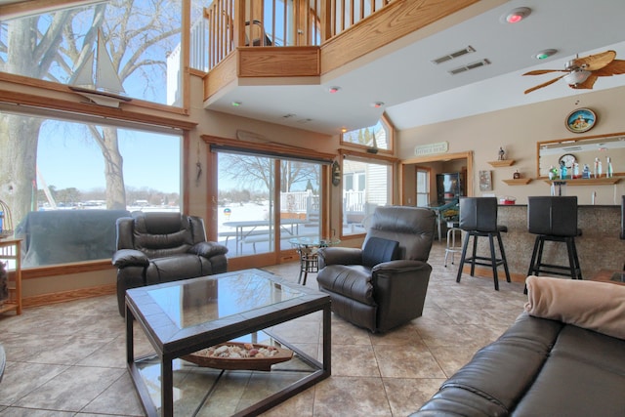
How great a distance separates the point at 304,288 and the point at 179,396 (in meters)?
0.92

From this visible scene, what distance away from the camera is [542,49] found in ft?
8.25

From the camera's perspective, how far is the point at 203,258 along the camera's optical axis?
3.12 m

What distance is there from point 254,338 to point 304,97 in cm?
280

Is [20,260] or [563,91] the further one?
[563,91]

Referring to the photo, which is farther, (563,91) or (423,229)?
(563,91)

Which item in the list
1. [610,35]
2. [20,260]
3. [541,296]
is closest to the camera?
[541,296]

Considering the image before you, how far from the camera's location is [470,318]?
106 inches

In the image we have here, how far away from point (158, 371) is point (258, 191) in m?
3.20

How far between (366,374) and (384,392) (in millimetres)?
179

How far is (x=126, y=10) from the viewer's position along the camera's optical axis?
3.61 m

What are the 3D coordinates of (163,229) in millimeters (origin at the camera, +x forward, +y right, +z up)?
(3404, -1738, -239)

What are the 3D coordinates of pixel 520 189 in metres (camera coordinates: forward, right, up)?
(5.33, 3.81, 0.34)

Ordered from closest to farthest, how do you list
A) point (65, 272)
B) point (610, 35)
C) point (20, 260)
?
point (610, 35)
point (20, 260)
point (65, 272)

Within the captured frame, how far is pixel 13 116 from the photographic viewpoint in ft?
9.80

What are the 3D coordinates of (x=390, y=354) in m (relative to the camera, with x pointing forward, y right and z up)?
(2.06, 0.55, -1.03)

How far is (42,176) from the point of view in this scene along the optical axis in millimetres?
3172

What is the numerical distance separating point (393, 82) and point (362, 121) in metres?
1.56

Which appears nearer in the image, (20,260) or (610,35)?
(610,35)

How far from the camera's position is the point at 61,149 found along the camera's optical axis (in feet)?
10.7

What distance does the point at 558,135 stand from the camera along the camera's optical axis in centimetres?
492

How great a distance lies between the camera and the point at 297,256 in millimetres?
5211

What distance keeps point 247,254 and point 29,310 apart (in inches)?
98.3
